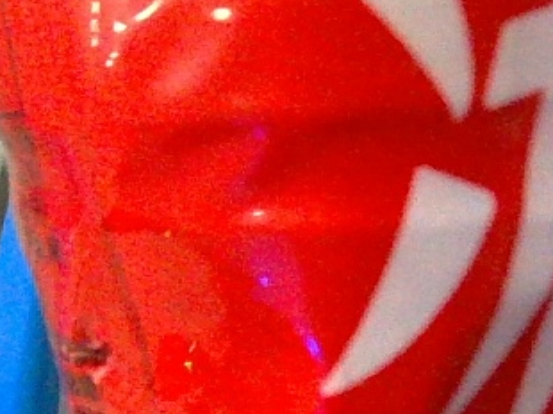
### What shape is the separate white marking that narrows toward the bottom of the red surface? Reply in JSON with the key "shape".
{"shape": "curved, tapering to a point"}

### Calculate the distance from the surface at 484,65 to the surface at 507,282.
17 millimetres.

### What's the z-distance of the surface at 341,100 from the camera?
52 millimetres.

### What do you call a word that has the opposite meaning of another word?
A word with the opposite meaning is called an antonym.

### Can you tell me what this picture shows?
It is a grainy close-up of a shiny red surface with white printed shapes, with a bit of blue at the left edge.

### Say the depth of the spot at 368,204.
53 millimetres.

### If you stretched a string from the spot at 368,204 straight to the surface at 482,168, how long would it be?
10 millimetres.

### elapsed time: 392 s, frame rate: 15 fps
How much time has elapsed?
The elapsed time is 392 seconds.

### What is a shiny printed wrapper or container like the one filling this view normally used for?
It is normally used to hold and protect a product, such as food or drink.

